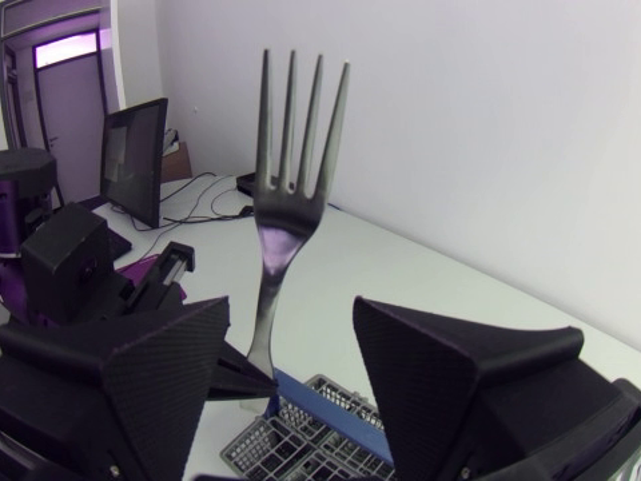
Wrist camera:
Measured from the camera, the spot at pixel (162, 90) is 214.6 centimeters away.
From where the picture was taken, the spot at pixel (208, 74) is about 138.8 centimeters away.
From where the picture was taken, the spot at pixel (299, 55) is about 86.6 centimeters away.
The estimated distance from the spot at pixel (80, 213) to the spot at pixel (405, 181) is 75.9 centimeters.
The spot at pixel (387, 54) appears at a camera distance of 64.5 centimeters.
Comparing the spot at pixel (76, 255) and the spot at pixel (405, 181), the smaller distance from the camera belongs to the spot at pixel (76, 255).
